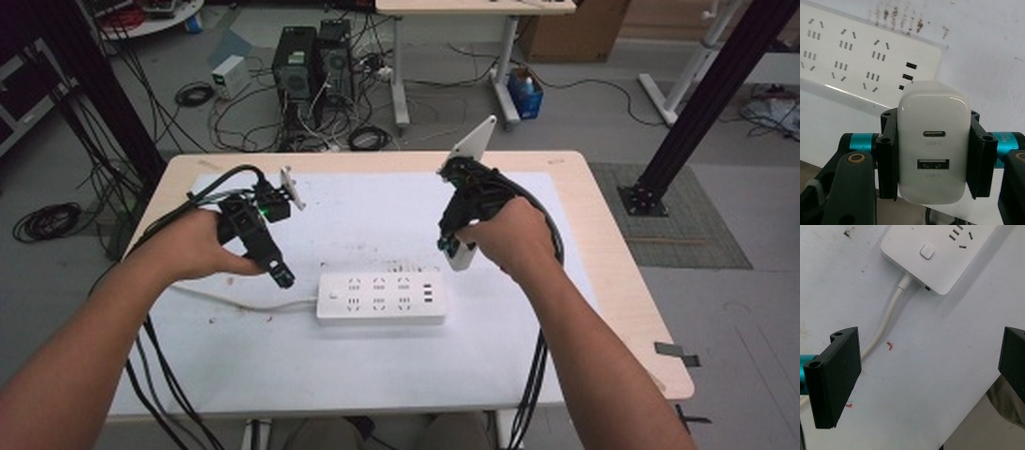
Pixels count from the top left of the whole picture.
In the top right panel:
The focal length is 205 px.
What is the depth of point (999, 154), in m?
0.083
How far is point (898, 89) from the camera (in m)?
0.244
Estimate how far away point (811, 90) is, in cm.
29.0
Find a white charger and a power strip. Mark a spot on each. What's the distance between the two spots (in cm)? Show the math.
White charger: at (934, 144), depth ≈ 8.7 cm
Power strip: at (844, 56), depth ≈ 24.5 cm
Gap across the image ≈ 11.9 cm
Depth gap = 24.5 - 8.7 = 15.8 cm
Straight-line distance = √(gap across the image² + depth gap²) = √(11.9² + 15.8²) = 19.8 cm
